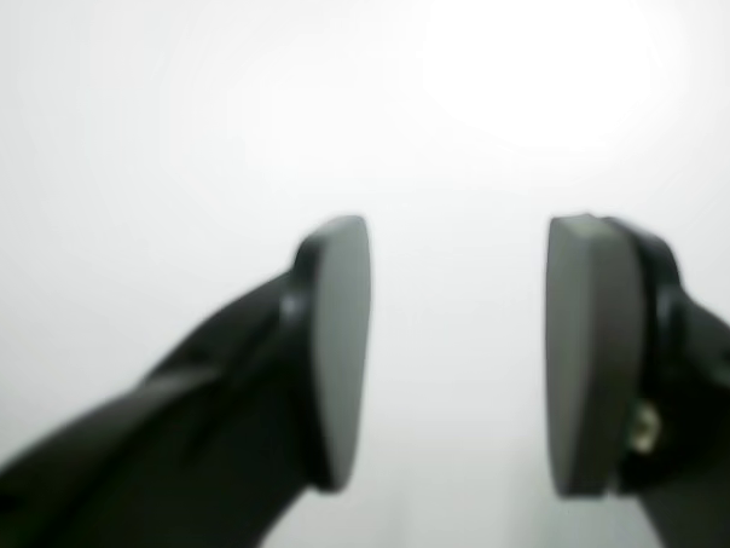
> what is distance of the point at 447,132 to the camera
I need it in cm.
The point at 447,132 sits about 20.2 centimeters away.
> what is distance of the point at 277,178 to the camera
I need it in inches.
Its depth is about 9.5 inches.
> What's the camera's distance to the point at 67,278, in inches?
Its depth is about 12.4 inches.
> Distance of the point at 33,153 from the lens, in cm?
That's 31.5 centimeters.
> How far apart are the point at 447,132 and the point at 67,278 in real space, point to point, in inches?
7.8 inches or so.
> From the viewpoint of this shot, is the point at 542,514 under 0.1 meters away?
No
